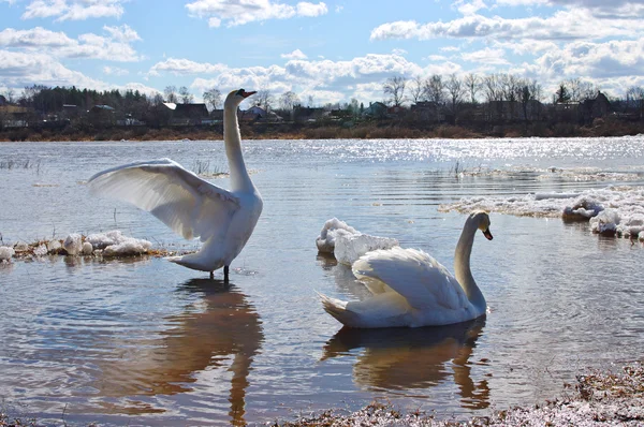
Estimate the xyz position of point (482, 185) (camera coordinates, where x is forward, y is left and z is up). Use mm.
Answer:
(23484, -4901, 869)

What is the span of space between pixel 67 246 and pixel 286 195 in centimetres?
941

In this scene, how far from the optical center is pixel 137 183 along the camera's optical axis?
8516 millimetres

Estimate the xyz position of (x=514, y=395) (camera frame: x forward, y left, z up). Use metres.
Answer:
(4.94, -1.24, -1.17)

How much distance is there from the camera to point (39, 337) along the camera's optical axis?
254 inches

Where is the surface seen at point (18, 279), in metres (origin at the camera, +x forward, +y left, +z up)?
(8.90, 3.51, -0.76)

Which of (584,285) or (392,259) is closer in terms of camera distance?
(392,259)

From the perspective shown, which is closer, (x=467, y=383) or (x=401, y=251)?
(x=467, y=383)

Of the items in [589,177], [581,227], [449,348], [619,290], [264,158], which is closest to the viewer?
[449,348]

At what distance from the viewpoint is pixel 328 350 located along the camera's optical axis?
6.09 metres

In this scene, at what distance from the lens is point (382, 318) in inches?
263

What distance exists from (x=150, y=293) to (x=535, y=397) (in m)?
4.64

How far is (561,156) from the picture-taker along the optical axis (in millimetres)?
48156

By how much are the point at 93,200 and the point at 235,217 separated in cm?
1096

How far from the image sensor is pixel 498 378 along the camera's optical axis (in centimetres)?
532

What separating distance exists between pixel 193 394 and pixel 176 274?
450 centimetres

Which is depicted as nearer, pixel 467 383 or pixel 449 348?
pixel 467 383

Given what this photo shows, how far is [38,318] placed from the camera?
7102 millimetres

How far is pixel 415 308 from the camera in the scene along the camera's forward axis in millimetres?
6707

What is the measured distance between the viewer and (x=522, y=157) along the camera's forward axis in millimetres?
48312

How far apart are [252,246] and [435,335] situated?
517 cm

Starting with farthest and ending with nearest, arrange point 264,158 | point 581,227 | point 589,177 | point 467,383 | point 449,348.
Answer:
point 264,158 → point 589,177 → point 581,227 → point 449,348 → point 467,383

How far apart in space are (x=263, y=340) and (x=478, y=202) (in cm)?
1089
